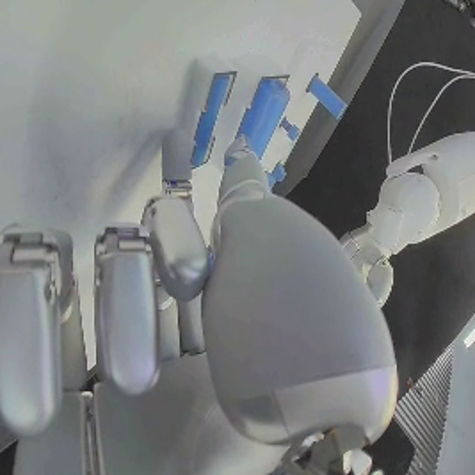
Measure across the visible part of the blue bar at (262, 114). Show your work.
Real span ≈ 2.0 cm
Edges: (249, 108), (278, 122)
Span in the image = √((278 − 249)² + (122 − 108)²) = 32 px
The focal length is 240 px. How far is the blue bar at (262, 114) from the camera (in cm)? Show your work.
Distance from the camera = focal length × real span ÷ span in the image = 240 × 2.0 ÷ 32 = 15.0 cm
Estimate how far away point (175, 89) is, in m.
0.113
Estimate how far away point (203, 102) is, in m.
0.127
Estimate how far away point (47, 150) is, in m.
0.080
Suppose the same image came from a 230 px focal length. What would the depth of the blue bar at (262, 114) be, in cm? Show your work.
Distance from the camera = focal length × real span ÷ span in the image = 230 × 2.0 ÷ 32 = 14.4 cm
